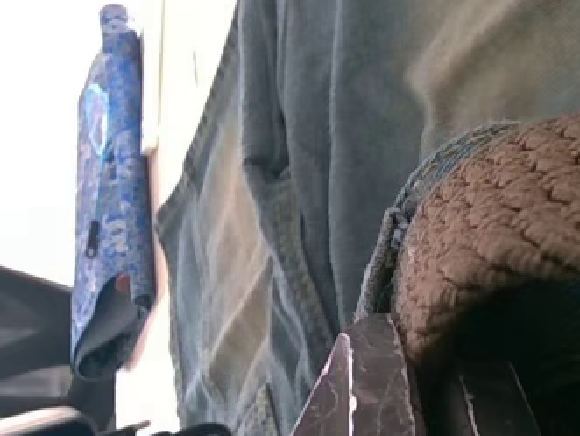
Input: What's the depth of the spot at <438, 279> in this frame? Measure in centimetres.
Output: 7.4 cm
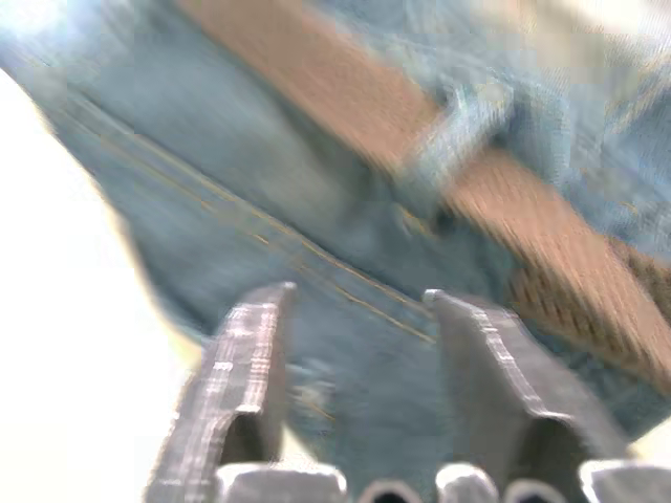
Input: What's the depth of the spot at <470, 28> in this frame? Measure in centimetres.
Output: 16.4 cm
